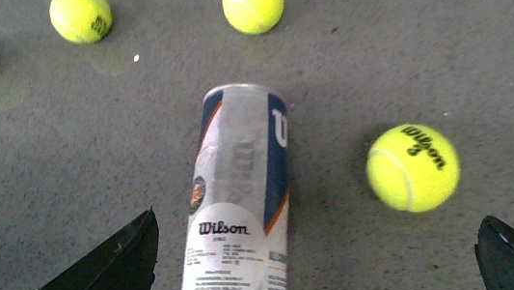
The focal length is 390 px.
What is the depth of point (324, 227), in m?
0.321
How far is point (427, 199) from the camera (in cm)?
27.2
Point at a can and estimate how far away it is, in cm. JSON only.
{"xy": [235, 221], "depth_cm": 26.0}
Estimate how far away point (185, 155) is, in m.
0.382
